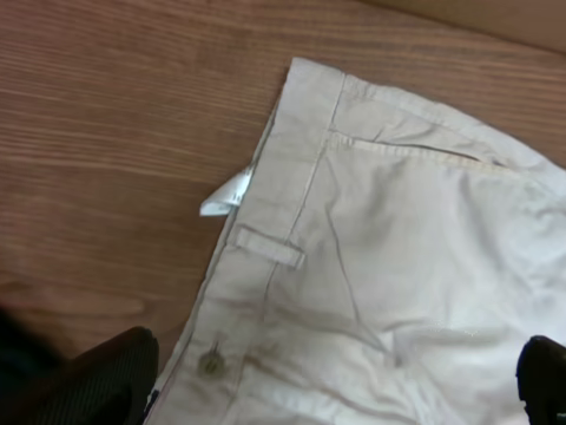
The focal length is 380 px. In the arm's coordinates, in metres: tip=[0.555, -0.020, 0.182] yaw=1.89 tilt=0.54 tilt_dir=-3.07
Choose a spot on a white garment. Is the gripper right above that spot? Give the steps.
White garment: pixel (419, 248)
Spot straight below the gripper: (301, 275)
Gap right in the image ≈ 0.090 m
Gap up in the image ≈ 0.021 m
Image right, in the arm's axes = (cos(yaw), sin(yaw)) = (cos(1.89), sin(1.89)) = (-0.314, 0.949)
Image up, in the arm's axes = (-sin(yaw), cos(yaw)) = (-0.949, -0.314)
Move = gap right × image right + gap up × image up = 0.090 × (-0.314, 0.949) + 0.021 × (-0.949, -0.314) = (-0.048, 0.079) m
Goal = tip + move = (0.555, -0.020) + (-0.048, 0.079) = (0.507, 0.059) m
Distance to move = √((-0.048)² + 0.079²) = 0.092 m
Lined up (within 0.02 m)? 0.092 ≥ 0.02, so no
